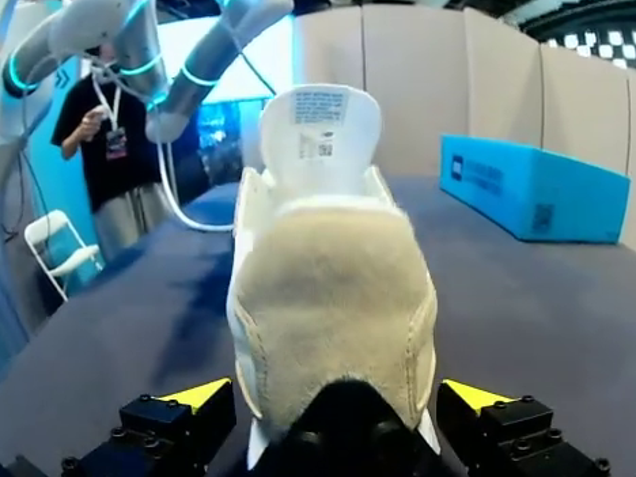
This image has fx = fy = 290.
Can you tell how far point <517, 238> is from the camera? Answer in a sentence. Its depth is about 14.1in.
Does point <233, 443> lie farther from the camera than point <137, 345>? No
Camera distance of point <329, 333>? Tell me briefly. Maybe 3.1in.
